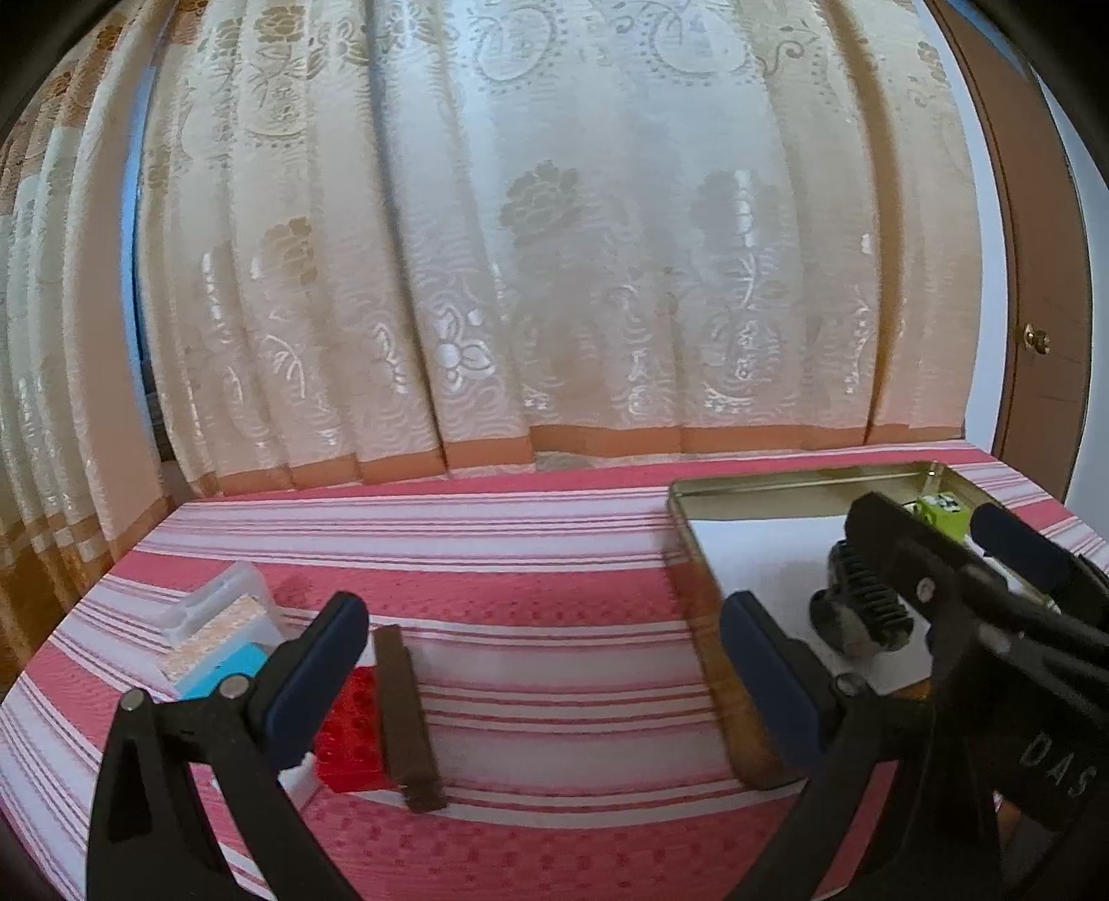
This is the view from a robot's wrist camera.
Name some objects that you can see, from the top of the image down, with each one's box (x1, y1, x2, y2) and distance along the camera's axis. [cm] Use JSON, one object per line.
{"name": "brown tray", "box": [667, 462, 993, 789], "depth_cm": 12.2}
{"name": "white paper sheet", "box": [690, 516, 931, 694], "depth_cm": 25.1}
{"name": "black ribbed plastic part", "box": [830, 540, 915, 647], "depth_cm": 14.7}
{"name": "clear plastic container", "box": [159, 561, 293, 649], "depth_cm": 17.2}
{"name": "brown rectangular bar", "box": [372, 625, 447, 813], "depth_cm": 13.2}
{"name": "red plastic block", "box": [313, 667, 396, 792], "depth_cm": 13.8}

